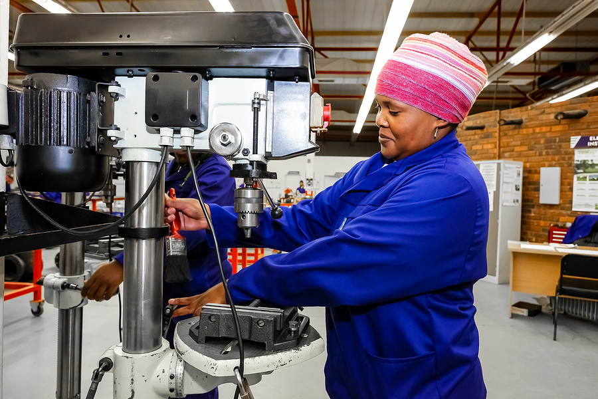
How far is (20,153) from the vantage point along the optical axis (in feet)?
2.13

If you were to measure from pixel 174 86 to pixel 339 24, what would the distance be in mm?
5785

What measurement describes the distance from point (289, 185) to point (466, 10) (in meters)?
3.87

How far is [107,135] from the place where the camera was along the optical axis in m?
0.66

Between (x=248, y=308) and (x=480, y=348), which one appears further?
(x=480, y=348)

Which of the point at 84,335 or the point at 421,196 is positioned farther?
the point at 84,335

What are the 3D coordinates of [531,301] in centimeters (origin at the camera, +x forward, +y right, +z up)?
(419, 264, -116)

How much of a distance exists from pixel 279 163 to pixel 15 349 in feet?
16.1

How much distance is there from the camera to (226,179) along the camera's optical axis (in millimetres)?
1457

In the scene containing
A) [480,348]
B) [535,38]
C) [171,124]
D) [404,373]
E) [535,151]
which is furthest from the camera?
[535,151]

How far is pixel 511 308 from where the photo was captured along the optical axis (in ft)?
12.1

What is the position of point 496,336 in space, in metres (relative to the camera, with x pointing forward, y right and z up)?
(3.13, 1.67, -1.17)

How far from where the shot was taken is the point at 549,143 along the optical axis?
227 inches

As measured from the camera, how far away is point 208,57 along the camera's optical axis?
62cm

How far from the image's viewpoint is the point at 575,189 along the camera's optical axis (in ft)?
18.1

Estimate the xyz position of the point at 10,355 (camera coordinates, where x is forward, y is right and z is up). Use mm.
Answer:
(2535, -1986, -1072)

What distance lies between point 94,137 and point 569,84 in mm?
7320

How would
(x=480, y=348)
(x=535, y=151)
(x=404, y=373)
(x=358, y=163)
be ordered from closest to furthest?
(x=404, y=373), (x=358, y=163), (x=480, y=348), (x=535, y=151)

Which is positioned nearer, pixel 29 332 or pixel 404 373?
pixel 404 373

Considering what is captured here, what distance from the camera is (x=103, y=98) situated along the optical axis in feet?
2.14

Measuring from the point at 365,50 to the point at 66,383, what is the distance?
626cm

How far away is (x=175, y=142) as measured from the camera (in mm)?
660

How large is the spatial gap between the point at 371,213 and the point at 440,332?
31 cm
